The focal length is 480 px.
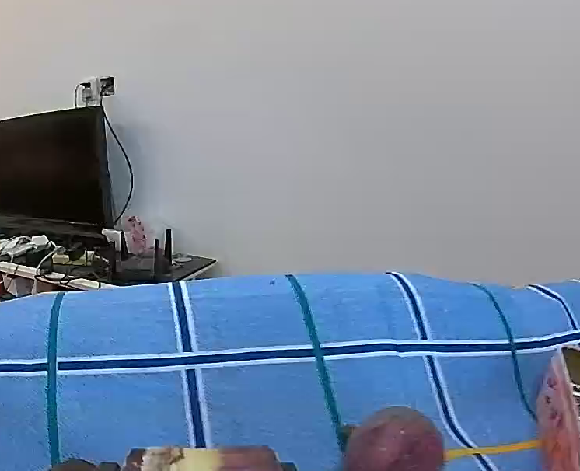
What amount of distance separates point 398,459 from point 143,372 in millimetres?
145

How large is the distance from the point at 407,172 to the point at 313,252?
0.390 meters

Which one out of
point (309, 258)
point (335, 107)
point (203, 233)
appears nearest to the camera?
point (335, 107)

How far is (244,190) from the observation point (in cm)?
153.8

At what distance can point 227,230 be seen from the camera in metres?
1.594

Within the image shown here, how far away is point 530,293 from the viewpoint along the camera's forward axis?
37.1 centimetres

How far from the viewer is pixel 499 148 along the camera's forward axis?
1203 mm

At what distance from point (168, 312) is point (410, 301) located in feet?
0.537

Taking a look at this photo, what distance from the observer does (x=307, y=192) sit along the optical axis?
1.456 meters

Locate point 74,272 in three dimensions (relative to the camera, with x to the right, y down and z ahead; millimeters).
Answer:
(-692, 102, 1437)

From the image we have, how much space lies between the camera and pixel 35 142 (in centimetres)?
166.5

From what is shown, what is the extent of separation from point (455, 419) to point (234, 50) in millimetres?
1381

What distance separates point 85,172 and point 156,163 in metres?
0.255

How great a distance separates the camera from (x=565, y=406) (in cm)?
24.0

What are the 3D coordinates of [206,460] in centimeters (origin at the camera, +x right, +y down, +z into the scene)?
(-1.7, 4.7, 9.2)

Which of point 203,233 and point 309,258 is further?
point 203,233

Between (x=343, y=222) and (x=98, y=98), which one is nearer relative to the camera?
(x=343, y=222)

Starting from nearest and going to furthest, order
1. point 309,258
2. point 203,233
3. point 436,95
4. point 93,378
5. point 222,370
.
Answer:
point 93,378 → point 222,370 → point 436,95 → point 309,258 → point 203,233

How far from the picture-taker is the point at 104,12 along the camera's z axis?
1.583 meters

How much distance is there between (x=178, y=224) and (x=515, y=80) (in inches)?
47.16

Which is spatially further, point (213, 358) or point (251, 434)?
point (213, 358)

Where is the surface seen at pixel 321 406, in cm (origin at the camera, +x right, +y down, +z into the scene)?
(2.0, 9.6, 26.0)

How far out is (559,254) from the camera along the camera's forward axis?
118.2 cm
